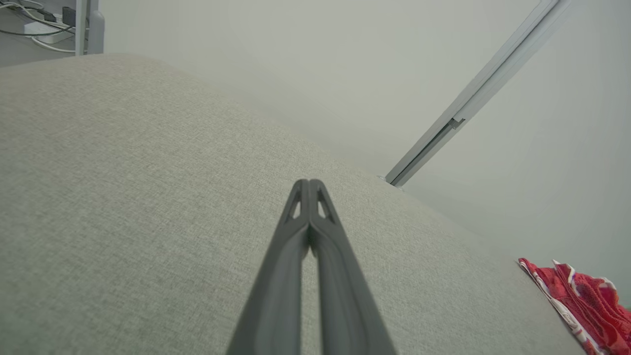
What is the distance between the camera and the surface at (237,55) (centimeters)?
65.8

The surface at (135,259) — depth (centimeters)?
15.7

Please report the distance between the lens and the surface at (397,135). Answer in centimeters.
68.7

How far does the camera sit from the surface at (340,39) (centimeters)?
59.3

How far is the surface at (577,52) from where the picture was taken (centimeters)?
51.2

Estimate depth: the surface at (349,131). Answer in centimeters.
70.9

In three-dimensional space, how far apart are the surface at (577,52) and the surface at (210,104) (centimeters)?
78.7

Estimate, in the real 3D scene, the distance from the surface at (397,135) to the surface at (135,259). Answer in centimeters.
65.9

